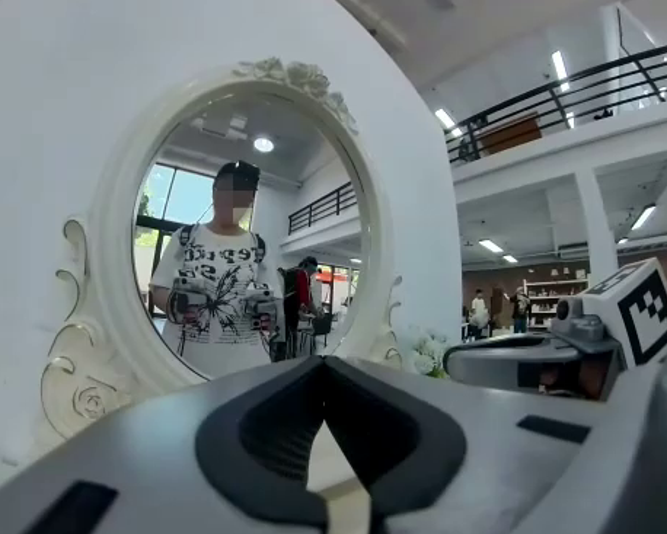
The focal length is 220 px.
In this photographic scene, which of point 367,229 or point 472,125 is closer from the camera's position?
point 367,229

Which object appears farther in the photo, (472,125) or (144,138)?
(472,125)

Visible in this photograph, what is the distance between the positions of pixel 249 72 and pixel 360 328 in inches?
21.80

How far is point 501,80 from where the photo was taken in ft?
9.323

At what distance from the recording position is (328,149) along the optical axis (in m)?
0.471

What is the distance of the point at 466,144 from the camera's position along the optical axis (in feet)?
8.594

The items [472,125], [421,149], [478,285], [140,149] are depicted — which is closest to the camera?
[140,149]

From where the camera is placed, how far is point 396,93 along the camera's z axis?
720 millimetres

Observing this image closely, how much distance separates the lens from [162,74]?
223mm

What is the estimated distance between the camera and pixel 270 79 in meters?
0.332

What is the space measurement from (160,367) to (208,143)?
0.354m

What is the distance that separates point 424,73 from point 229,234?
4954mm

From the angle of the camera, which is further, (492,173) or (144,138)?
(492,173)

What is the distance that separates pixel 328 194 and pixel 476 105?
551.5cm

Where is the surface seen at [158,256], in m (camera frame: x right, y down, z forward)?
(-0.251, -0.011, 0.263)

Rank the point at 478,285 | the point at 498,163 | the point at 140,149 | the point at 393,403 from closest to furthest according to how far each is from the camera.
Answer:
the point at 393,403 < the point at 140,149 < the point at 498,163 < the point at 478,285

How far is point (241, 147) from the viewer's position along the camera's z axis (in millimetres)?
350

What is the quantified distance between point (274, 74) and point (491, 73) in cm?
514.0

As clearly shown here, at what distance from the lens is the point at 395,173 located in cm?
60.1

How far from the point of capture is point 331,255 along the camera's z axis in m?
0.465

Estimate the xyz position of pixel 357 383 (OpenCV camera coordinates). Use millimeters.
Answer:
(10, 47, 84)

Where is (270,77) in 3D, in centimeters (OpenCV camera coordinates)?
(-12.1, -36.8, 33.1)

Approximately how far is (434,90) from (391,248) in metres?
5.007
